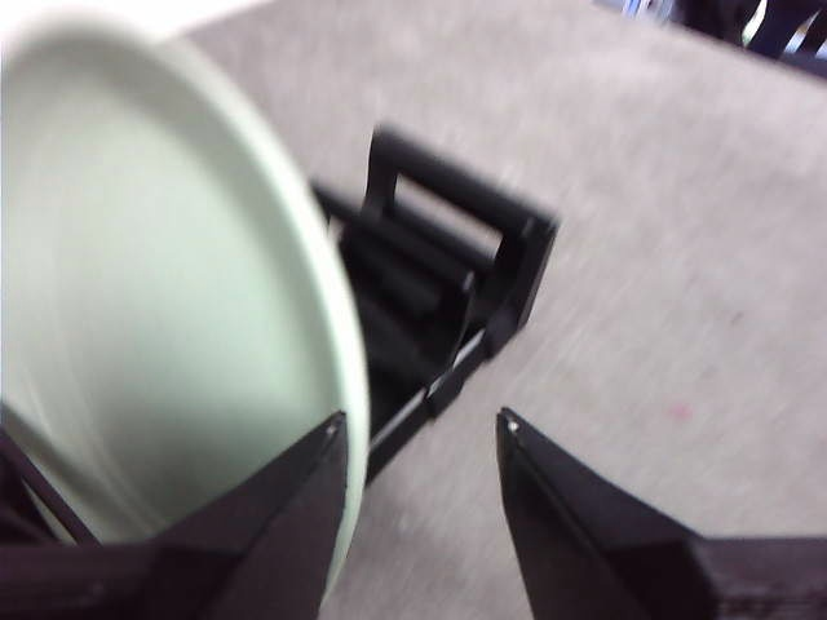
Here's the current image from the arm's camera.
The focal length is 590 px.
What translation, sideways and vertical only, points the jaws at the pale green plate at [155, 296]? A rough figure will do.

9 centimeters left and 1 centimeter up.

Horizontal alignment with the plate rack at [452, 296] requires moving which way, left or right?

Right, judging by the image.

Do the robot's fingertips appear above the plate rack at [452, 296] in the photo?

No.

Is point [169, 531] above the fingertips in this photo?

No.

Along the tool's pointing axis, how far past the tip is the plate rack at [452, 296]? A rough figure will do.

14 centimeters from the fingertips.

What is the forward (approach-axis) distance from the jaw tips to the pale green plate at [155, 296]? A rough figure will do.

7 centimeters more.

